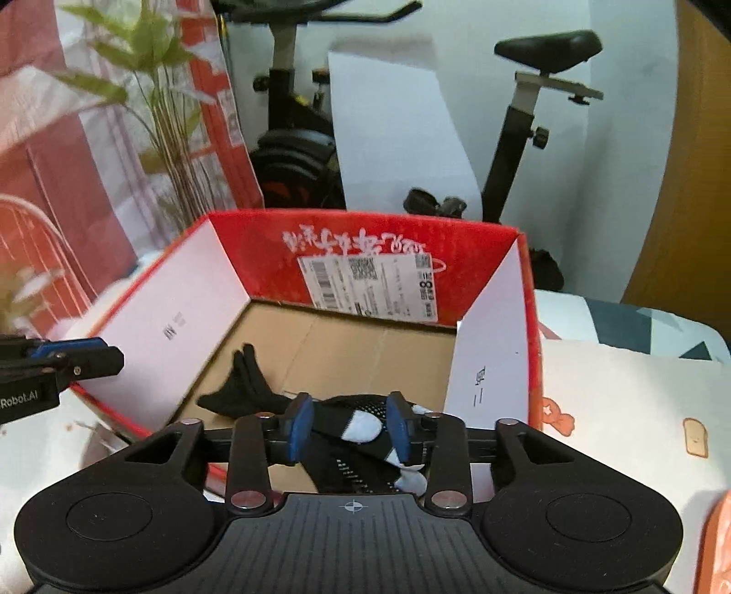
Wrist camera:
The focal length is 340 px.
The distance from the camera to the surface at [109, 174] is 44.5cm.
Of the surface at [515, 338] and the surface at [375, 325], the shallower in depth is the surface at [515, 338].
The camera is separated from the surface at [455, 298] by 29.8cm.
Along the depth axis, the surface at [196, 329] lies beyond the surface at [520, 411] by 17.2cm.
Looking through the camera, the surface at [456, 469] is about 7.2cm away.
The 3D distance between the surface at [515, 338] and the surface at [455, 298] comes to 11.6cm.
